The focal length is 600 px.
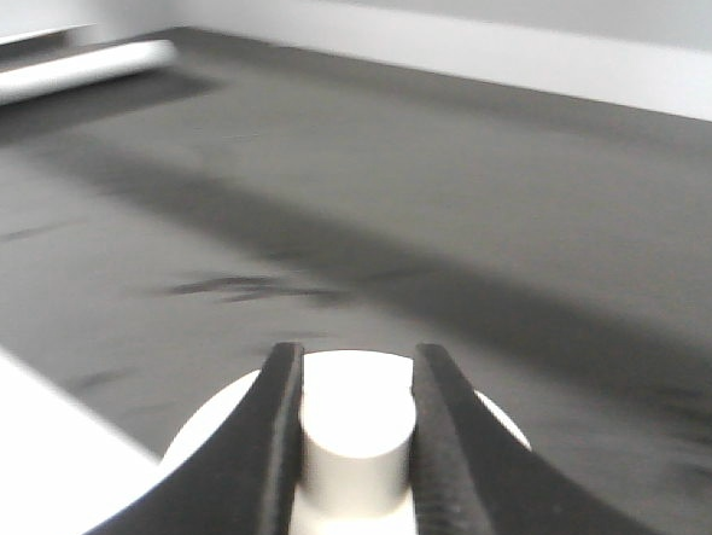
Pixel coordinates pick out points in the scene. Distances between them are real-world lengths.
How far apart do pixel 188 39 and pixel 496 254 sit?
2.680 ft

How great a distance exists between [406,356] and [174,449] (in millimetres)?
230

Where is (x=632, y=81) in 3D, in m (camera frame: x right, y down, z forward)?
(0.355, -0.239, 0.761)

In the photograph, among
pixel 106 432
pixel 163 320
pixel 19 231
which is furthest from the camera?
pixel 19 231

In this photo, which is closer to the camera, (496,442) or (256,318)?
(496,442)

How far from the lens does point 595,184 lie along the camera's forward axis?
22.94 inches

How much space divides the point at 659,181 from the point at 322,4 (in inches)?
24.16

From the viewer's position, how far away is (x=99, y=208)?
1.661ft

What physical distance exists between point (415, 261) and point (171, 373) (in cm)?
19.6

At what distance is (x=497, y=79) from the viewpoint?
2.819 feet

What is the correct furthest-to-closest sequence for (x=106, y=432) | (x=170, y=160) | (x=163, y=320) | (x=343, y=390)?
(x=170, y=160) > (x=163, y=320) > (x=106, y=432) > (x=343, y=390)

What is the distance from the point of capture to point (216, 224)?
490 mm

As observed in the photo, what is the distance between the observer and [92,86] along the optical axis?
2.591 feet

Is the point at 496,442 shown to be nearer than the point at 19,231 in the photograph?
Yes

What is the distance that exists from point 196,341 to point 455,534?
309 mm

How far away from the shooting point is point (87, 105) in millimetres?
730

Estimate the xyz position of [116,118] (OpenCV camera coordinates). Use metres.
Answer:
(-0.278, -0.173, 0.694)

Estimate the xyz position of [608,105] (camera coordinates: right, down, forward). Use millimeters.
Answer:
(339, -217, 796)

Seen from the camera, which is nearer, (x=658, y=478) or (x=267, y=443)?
(x=267, y=443)

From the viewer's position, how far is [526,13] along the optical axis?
0.791 meters

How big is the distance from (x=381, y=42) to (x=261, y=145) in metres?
0.394

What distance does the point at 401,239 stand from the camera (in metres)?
0.476

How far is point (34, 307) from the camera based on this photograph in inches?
15.07
